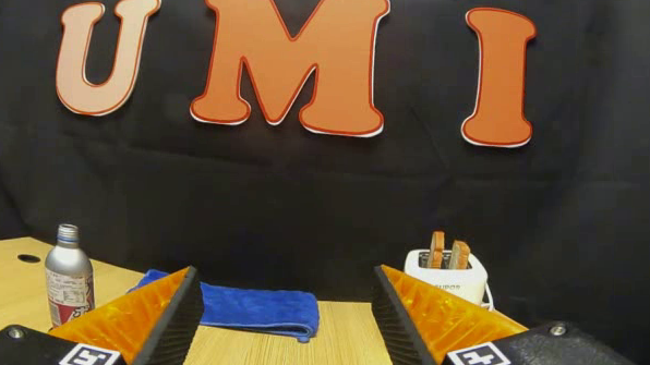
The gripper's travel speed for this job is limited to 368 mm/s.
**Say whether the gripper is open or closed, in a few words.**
The gripper is open

**Along the viewing direction, how far away is the blue cloth near (239, 308)?**
53.8 cm.

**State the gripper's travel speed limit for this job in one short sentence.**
The travel speed limit is 368 mm/s.

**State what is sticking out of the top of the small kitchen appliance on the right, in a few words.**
Slices of bread

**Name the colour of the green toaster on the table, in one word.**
White

**How far do you reckon the blue cloth near (239, 308) is from the spot at pixel (429, 29)?**
63.9 cm.

**What's the camera depth reading for the spot at pixel (200, 45)?**
56.4 cm.

